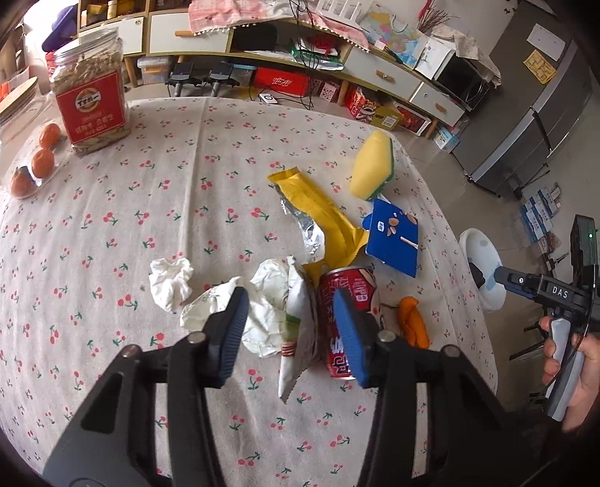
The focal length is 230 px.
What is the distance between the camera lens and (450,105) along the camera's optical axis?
3.422 ft

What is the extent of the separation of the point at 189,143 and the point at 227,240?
13.9 cm

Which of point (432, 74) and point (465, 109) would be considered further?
point (465, 109)

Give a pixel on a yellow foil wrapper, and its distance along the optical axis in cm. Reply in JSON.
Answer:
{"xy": [319, 210], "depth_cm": 23.1}

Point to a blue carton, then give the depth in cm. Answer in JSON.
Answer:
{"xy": [394, 236], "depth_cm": 24.6}

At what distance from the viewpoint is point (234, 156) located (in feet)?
0.86

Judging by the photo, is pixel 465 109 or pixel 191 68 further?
pixel 465 109

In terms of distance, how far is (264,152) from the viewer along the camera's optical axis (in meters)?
0.28

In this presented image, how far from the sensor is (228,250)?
20.4 cm

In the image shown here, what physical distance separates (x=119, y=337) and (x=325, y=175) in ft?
0.94

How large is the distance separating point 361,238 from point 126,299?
23.4cm

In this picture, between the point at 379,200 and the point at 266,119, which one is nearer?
the point at 379,200

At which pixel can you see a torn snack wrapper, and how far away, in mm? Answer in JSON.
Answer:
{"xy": [296, 337], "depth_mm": 133}

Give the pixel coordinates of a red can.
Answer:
[351, 300]

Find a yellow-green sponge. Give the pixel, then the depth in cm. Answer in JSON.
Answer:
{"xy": [371, 165], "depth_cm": 24.6}

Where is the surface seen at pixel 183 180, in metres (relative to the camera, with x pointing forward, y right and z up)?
(0.218, -0.111, 0.057)

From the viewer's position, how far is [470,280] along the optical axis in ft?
0.96

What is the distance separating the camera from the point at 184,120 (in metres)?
0.27

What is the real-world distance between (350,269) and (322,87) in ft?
4.07

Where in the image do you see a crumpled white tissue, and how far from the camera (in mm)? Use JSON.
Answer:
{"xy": [171, 283], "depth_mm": 150}

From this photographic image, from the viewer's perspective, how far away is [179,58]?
733mm

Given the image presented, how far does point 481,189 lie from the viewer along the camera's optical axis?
1359mm

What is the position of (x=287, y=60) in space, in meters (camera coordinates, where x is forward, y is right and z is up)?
(0.830, -0.015, 0.794)
